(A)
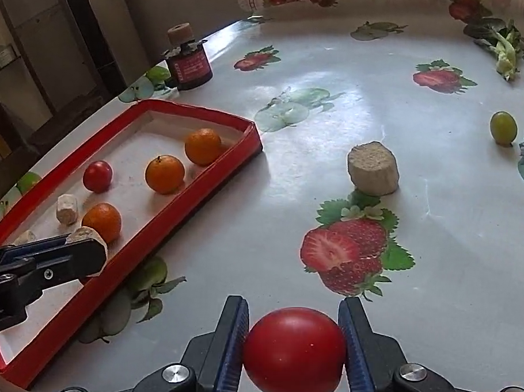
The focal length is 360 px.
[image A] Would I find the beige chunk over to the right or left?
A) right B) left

A

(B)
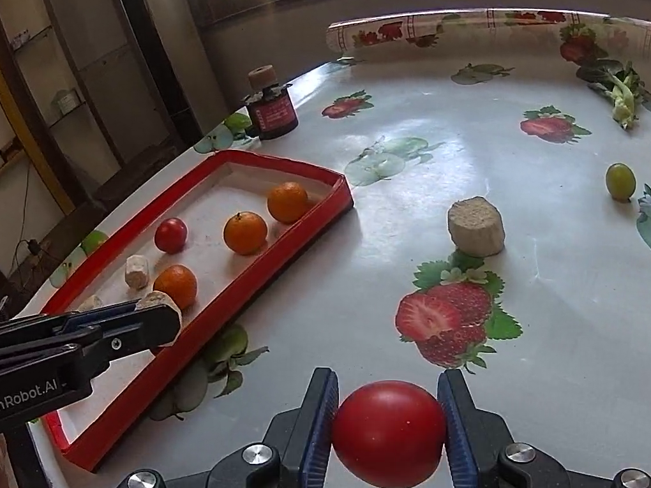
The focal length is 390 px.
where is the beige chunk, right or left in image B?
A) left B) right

B

